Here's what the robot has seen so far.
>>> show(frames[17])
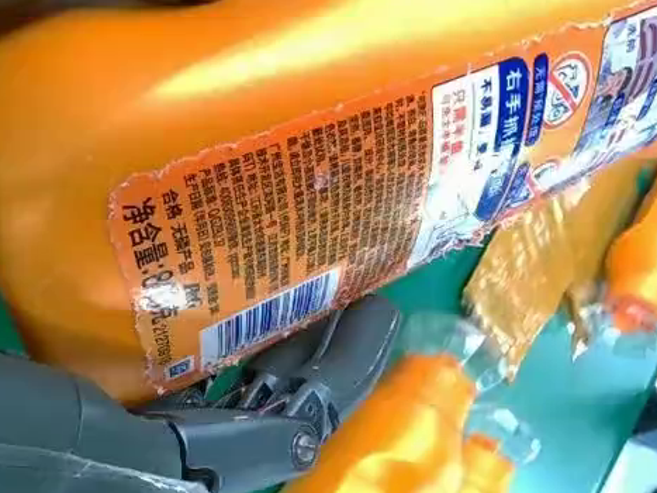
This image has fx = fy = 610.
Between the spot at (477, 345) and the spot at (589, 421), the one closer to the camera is the spot at (477, 345).
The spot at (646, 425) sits 819 millimetres from the camera.
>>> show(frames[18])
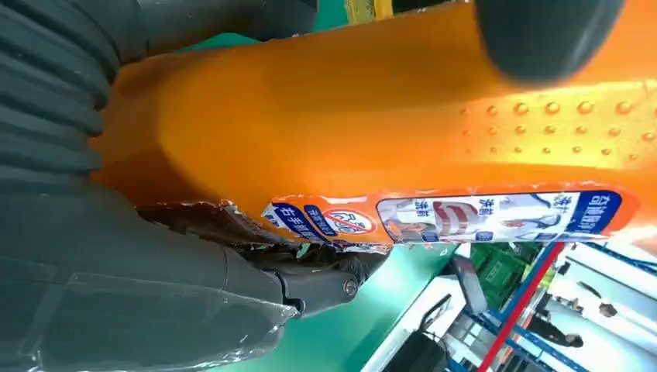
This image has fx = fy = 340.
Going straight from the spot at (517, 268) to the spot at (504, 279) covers 158 millimetres.
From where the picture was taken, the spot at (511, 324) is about 2324 millimetres away.
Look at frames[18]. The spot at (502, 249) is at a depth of 2767 millimetres.
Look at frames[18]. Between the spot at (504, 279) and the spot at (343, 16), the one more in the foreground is the spot at (343, 16).
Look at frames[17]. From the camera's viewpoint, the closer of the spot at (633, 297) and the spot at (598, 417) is the spot at (633, 297).
